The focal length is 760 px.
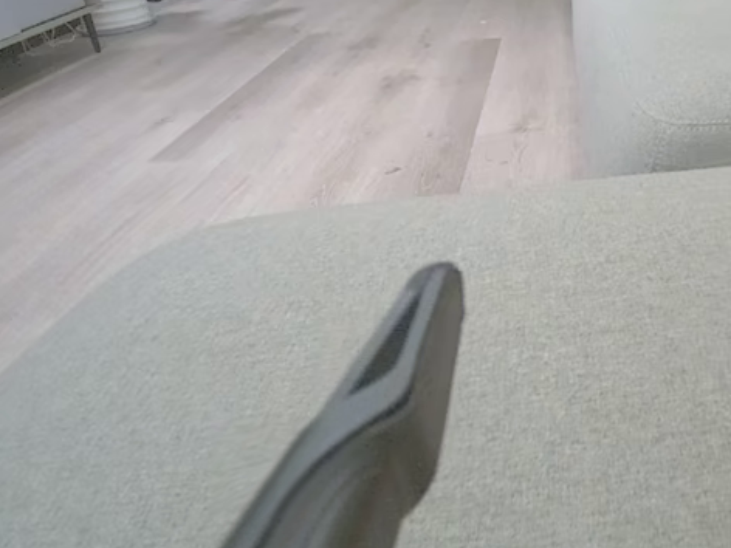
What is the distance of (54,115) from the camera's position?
7.802ft

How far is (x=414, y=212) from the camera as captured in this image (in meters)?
0.507

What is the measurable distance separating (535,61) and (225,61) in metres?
1.057

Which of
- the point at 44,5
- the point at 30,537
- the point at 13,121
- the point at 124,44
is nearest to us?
the point at 30,537

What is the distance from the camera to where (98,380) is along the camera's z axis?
1.372ft

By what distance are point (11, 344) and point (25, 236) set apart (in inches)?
16.08

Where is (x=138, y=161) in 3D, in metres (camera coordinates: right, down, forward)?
(-0.484, -0.255, 1.889)

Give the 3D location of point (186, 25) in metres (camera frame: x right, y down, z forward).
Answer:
(-0.707, -1.023, 3.373)

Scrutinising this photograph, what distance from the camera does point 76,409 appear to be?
398mm

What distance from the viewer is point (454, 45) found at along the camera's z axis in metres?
2.423

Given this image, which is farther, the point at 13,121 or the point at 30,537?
the point at 13,121

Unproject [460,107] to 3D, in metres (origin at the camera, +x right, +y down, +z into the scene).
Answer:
(0.225, -0.408, 1.860)

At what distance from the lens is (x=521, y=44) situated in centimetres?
230.5

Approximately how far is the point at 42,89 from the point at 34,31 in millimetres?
226

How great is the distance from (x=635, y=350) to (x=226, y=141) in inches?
66.42

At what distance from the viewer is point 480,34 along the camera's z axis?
249.3cm

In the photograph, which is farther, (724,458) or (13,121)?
(13,121)

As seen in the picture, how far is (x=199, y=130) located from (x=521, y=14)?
1280 mm

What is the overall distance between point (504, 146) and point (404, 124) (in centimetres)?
30.2

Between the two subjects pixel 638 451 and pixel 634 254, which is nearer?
pixel 638 451

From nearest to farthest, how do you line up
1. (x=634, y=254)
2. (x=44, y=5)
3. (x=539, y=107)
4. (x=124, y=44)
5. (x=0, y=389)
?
1. (x=634, y=254)
2. (x=0, y=389)
3. (x=539, y=107)
4. (x=44, y=5)
5. (x=124, y=44)

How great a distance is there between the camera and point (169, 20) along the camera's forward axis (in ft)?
11.457

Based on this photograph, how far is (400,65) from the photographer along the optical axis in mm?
2299
